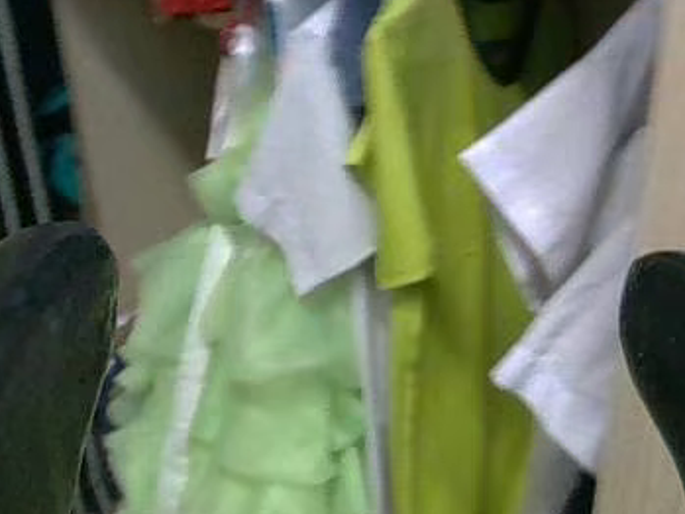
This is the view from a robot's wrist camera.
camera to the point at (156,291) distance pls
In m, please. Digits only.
0.776
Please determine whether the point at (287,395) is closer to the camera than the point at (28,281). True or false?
False.
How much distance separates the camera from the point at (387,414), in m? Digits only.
0.614
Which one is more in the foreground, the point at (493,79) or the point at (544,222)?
point at (544,222)
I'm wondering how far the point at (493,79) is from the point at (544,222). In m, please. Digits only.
0.196
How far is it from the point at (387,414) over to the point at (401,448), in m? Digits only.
0.028
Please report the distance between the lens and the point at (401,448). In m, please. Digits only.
0.599
